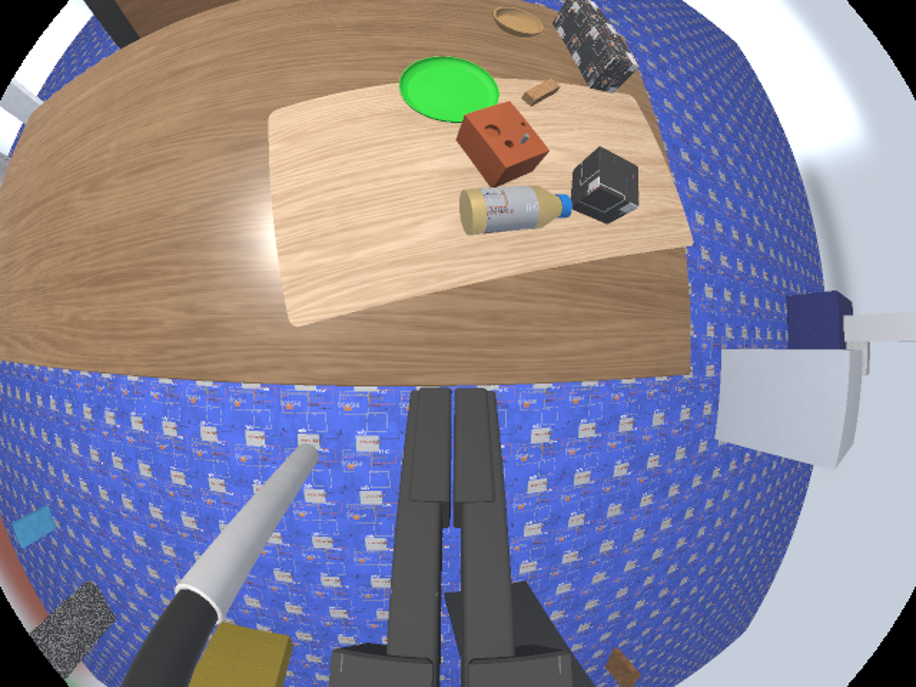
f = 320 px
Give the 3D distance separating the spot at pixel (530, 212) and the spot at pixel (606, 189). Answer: 99 mm
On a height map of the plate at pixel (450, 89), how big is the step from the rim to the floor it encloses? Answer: 11 mm
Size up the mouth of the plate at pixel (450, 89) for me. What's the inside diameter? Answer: 135 mm
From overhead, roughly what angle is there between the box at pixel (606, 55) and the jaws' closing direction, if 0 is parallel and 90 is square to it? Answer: 78 deg
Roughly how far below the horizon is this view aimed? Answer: 79 deg
